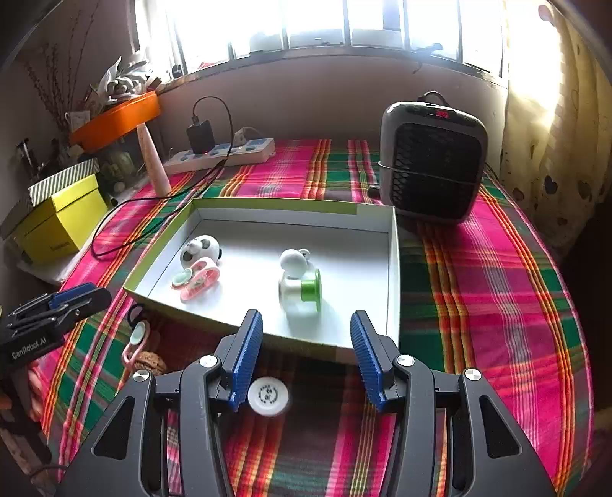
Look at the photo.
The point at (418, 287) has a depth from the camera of 0.192m.
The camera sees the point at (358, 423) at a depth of 0.124m.
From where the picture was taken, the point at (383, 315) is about 0.177m away.
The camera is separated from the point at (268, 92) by 0.449m.
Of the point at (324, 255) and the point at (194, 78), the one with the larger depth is the point at (194, 78).
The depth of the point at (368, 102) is 0.433m.
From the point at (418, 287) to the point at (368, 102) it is 0.447m.
